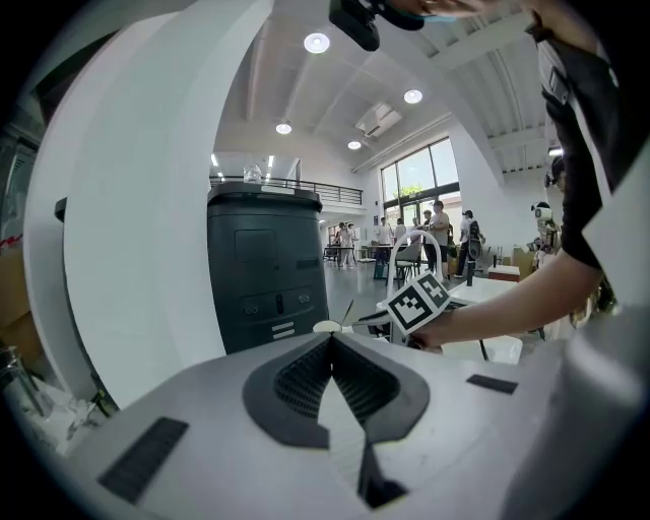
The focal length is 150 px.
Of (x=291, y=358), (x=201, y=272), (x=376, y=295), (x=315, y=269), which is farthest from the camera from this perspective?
(x=376, y=295)

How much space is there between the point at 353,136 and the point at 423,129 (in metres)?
2.597

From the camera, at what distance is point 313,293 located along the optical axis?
28.11 inches

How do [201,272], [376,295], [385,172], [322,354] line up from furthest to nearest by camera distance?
[385,172] > [376,295] > [201,272] > [322,354]

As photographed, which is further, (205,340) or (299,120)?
(299,120)

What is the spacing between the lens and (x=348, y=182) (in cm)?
629.5

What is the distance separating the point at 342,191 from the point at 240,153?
4.217 metres

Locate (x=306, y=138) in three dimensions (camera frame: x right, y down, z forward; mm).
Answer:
(-799, -4554, 4900)

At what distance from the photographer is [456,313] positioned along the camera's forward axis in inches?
7.51

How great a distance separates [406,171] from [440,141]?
1664 mm

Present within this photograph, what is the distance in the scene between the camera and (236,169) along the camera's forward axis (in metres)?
4.577

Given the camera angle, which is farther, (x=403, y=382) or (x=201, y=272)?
(x=201, y=272)

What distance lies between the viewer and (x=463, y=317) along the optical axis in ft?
0.591

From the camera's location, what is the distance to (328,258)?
5778 mm

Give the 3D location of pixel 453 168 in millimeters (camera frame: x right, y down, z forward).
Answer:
(3916, -2825, 3542)

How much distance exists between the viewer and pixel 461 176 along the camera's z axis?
317.6 centimetres

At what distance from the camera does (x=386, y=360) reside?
0.216 feet

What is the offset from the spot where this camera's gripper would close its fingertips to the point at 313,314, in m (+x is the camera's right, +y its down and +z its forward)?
(-0.076, 0.216, 0.603)

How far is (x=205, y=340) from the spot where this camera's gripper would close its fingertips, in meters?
0.318

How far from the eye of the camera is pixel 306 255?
68.5 centimetres

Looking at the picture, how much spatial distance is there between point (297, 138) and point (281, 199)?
19.687 feet

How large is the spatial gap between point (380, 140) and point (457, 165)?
9.818 ft

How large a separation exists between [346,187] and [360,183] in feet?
2.610

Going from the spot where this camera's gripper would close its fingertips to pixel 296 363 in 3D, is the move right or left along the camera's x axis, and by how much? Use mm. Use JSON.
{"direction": "left", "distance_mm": 24}

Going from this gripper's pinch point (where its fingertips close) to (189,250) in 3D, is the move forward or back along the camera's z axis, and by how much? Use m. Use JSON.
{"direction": "forward", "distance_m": 0.119}

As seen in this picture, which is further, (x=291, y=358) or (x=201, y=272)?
(x=201, y=272)

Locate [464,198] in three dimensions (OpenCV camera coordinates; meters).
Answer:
(3.827, -1.684, 3.261)
